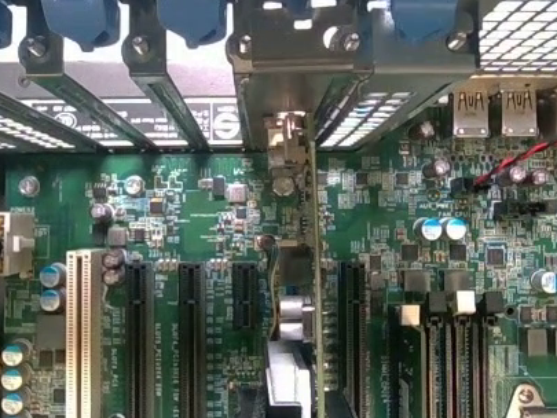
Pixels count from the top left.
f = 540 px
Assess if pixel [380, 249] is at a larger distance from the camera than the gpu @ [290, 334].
yes
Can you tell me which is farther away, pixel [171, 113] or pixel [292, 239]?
pixel [292, 239]
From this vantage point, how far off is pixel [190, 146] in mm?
204mm
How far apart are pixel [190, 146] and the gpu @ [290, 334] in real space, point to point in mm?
85mm
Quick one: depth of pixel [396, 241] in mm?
215mm
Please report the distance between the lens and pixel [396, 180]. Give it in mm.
216mm
